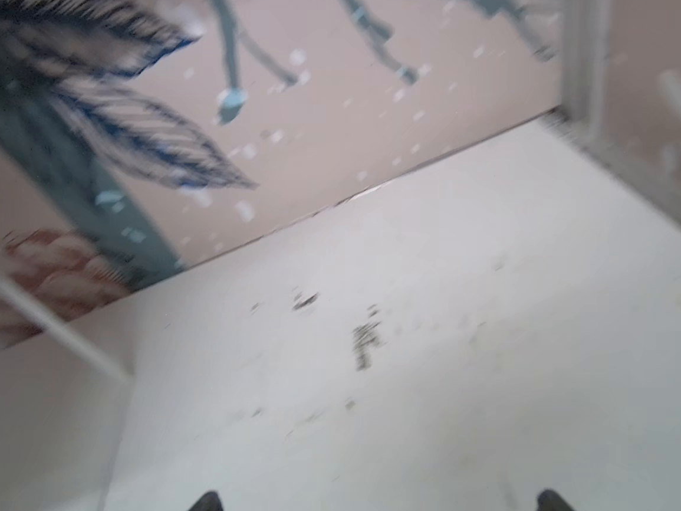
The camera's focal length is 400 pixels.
[request] Hey, which is nearer the camera, the surface at (196, 330) or the surface at (515, 112)?
(1) the surface at (196, 330)
(2) the surface at (515, 112)
[reply] 1
[request] How far would I have to move to get from the surface at (468, 95) to the surface at (515, 112) in a straight line?
(1) 14.0 cm
(2) 7.2 cm
(3) 3.7 cm
[reply] 2
[request] I'm trying to tell which is farther from the camera, the surface at (197, 473) or the surface at (468, 95).
(1) the surface at (197, 473)
(2) the surface at (468, 95)
[reply] 2
[request] For this image, determine the depth of the surface at (101, 442).
(1) 38.8 cm
(2) 120.2 cm
(3) 56.5 cm
(4) 82.5 cm
[reply] 1
[request] Nearer to camera: the surface at (139, 174), or the surface at (300, 330)?
(1) the surface at (300, 330)
(2) the surface at (139, 174)
[reply] 1
